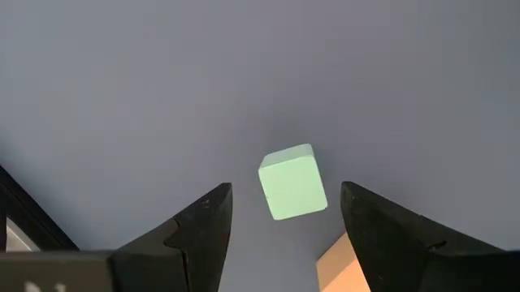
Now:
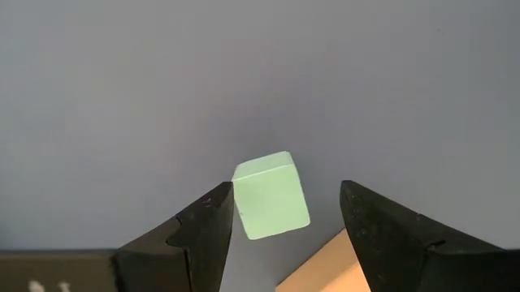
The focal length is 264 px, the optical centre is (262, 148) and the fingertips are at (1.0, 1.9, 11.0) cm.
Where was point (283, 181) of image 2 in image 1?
[304, 170]
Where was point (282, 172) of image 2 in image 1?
[302, 162]
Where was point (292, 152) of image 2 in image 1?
[313, 144]
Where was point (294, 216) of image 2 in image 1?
[312, 200]
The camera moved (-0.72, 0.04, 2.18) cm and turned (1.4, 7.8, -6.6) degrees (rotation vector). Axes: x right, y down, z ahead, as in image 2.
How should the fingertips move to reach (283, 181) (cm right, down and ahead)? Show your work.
In image 1: (304, 170)
Lens distortion: small
With the camera's turn undone = (304, 170) rotated by (-1.4, -7.8, 6.6) degrees = (265, 179)
Parallax in x = 265 − 283 = -18 px
Pixels from centre = 265 − 262 = 3 px
Depth = (focal length × move right − pixels from centre × move ahead) ÷ parallax = (264 × (-0.72) − 3 × 2.18) ÷ (-18) = (-190.08 − 6.54) ÷ (-18) = -196.62 ÷ (-18) = 10.9 cm
Right of the camera = (x − centre x) × depth ÷ focal length = (283 − 262) × 10.9 ÷ 264 = 0.9 cm
Down from the camera = (y − centre y) × depth ÷ focal length = (181 − 148) × 10.9 ÷ 264 = 1.4 cm
Offset = (right, down, depth) − fingertips = (0.9, 1.4, 10.9) − (1.0, 1.9, 11.0) = (-0.1, -0.5, -0.1) cm
Would closing now pinch that exact spot? yes
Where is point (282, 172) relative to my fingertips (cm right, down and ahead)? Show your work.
In image 1: (302, 162)
Lens distortion: small
With the camera's turn undone = (302, 162) rotated by (-1.4, -7.8, 6.6) degrees = (264, 171)
Parallax in x = 264 − 282 = -18 px
Pixels from centre = 264 − 262 = 2 px
Depth = (focal length × move right − pixels from centre × move ahead) ÷ parallax = (264 × (-0.72) − 2 × 2.18) ÷ (-18) = (-190.08 − 4.36) ÷ (-18) = -194.44 ÷ (-18) = 10.8 cm
Right of the camera = (x − centre x) × depth ÷ focal length = (282 − 262) × 10.8 ÷ 264 = 0.8 cm
Down from the camera = (y − centre y) × depth ÷ focal length = (172 − 148) × 10.8 ÷ 264 = 1.0 cm
Offset = (right, down, depth) − fingertips = (0.8, 1.0, 10.8) − (1.0, 1.9, 11.0) = (-0.2, -0.9, -0.2) cm
Would closing now pinch that exact spot? yes
